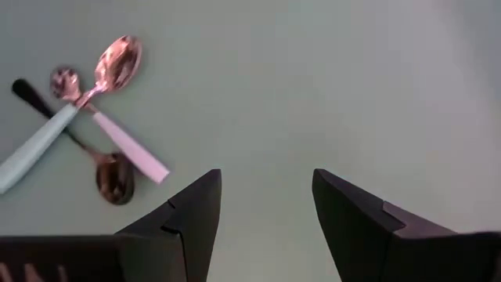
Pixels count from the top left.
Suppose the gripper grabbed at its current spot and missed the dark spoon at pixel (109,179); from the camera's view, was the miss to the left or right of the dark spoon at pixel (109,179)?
Right.
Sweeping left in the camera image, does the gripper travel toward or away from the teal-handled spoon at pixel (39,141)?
Toward.
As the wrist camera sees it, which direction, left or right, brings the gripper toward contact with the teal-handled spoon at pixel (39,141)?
Left.
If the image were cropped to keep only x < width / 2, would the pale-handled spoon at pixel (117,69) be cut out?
No.
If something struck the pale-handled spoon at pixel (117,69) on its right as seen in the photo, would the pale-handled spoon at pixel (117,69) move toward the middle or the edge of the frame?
The edge.
